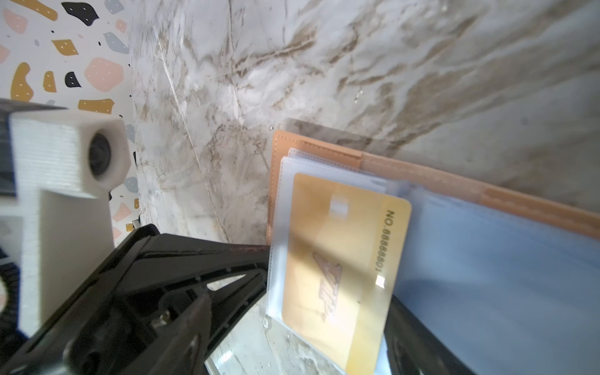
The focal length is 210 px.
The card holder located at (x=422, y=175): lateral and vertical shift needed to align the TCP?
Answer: right: 5.1 cm and up: 5.3 cm
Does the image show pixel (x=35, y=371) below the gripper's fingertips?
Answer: yes
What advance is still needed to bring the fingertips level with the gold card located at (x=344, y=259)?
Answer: around 0.7 cm
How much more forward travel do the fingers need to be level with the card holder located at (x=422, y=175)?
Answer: around 1.5 cm
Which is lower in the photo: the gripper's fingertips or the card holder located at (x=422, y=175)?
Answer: the gripper's fingertips
